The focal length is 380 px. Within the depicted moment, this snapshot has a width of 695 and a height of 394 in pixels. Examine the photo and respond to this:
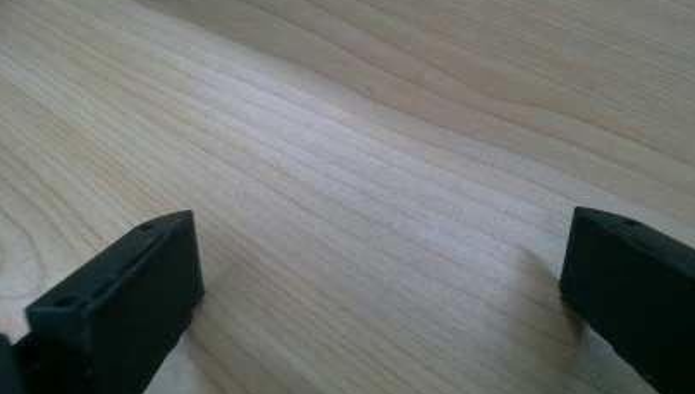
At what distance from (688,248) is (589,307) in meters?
0.021

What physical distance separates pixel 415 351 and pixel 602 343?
0.047 m

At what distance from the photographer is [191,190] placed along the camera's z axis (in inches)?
4.37

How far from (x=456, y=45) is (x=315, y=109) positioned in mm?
60

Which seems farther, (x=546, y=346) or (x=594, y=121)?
(x=594, y=121)

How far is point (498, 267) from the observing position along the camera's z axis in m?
0.101

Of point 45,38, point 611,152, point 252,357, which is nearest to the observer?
point 252,357

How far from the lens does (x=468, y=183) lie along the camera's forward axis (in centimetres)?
11.2

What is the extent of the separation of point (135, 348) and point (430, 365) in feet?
0.210

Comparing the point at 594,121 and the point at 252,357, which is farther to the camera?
the point at 594,121

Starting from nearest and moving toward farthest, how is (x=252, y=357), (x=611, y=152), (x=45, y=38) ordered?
(x=252, y=357) < (x=611, y=152) < (x=45, y=38)

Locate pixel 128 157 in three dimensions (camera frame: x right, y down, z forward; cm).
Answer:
(-6.8, -1.2, 11.6)

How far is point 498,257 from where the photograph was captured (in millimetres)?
102

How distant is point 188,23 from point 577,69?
146mm

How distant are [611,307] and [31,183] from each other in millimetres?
154

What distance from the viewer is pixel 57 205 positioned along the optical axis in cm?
10.9

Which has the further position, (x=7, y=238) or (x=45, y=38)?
(x=45, y=38)

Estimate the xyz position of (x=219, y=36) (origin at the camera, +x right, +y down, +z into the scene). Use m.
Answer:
(-0.048, -0.060, 0.140)

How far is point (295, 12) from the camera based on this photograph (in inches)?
5.76

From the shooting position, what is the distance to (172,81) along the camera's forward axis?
0.130 meters

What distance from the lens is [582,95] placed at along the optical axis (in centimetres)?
12.8

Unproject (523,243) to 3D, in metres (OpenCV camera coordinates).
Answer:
(0.049, 0.013, 0.104)

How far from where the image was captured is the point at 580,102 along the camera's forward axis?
0.126 metres
